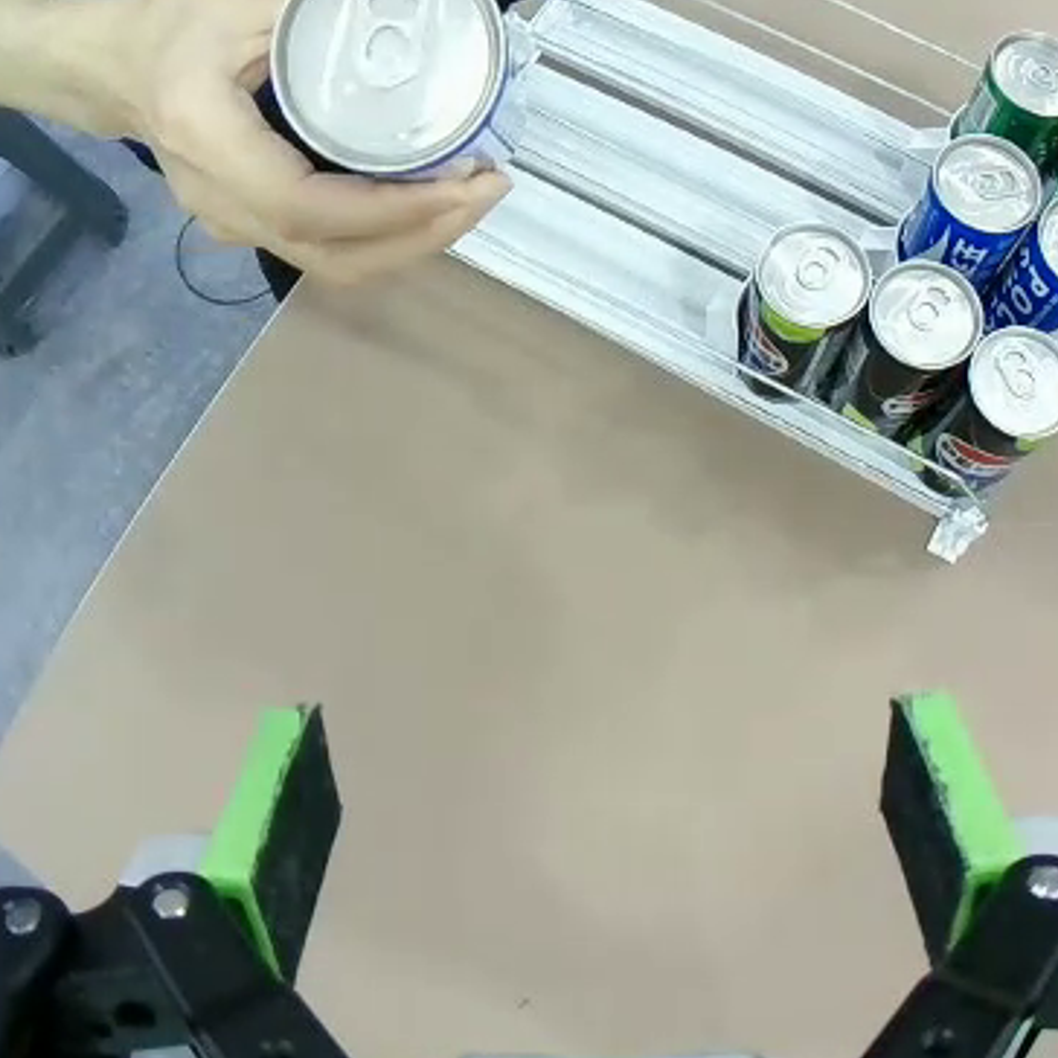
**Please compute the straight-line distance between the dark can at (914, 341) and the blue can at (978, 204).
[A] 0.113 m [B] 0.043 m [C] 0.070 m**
C

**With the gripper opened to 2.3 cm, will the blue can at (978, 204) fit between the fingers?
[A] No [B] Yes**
A

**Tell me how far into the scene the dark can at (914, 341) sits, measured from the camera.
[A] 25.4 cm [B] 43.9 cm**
B

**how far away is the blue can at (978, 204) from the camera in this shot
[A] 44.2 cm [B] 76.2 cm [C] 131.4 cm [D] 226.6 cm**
A

